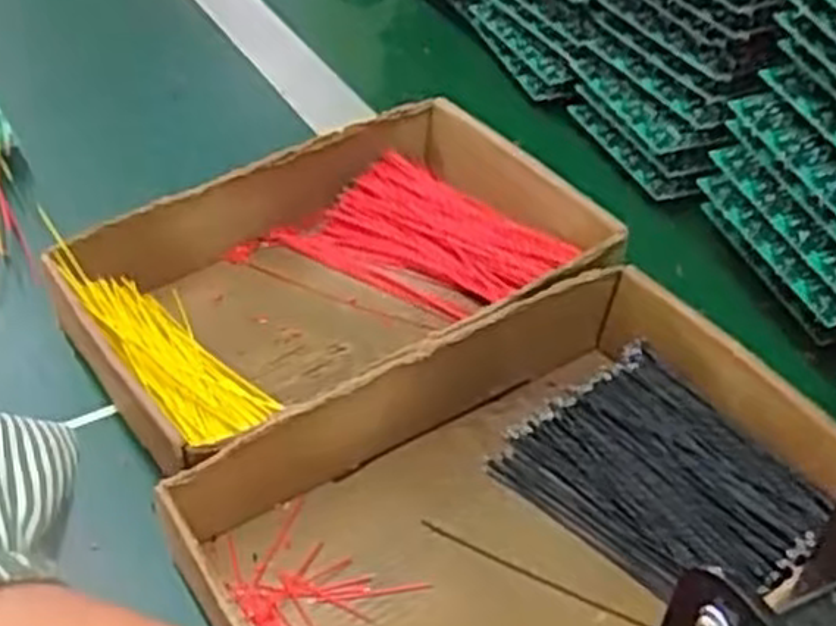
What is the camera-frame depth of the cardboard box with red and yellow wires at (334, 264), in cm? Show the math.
Opposite edges: (94, 371), (537, 160)
True size across the view ≈ 22.8 cm
Size in pixels = sqrt((537 - 94)^2 + (371 - 160)^2) = 491 px
Focal length ≈ 1030 px
Depth = focal length * true size / size in pixels = 1030 * 22.8 / 491 = 47.8 cm
